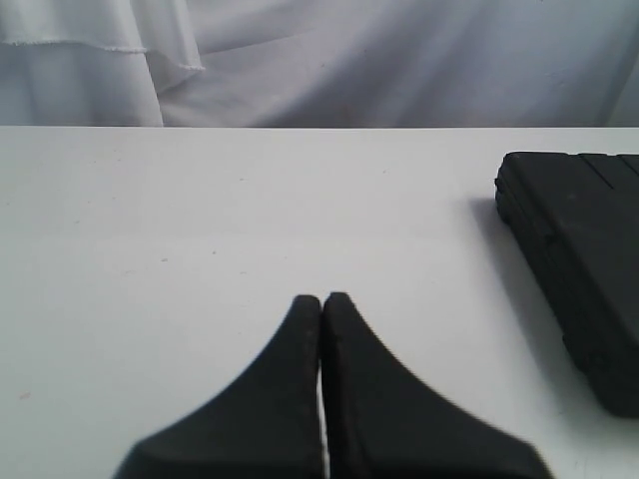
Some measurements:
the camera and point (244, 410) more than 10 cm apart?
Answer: Nope.
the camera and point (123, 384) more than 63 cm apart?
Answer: Nope.
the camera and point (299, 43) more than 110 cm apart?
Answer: Nope.
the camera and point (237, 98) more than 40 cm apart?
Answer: Yep.
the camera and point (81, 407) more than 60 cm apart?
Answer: Nope.
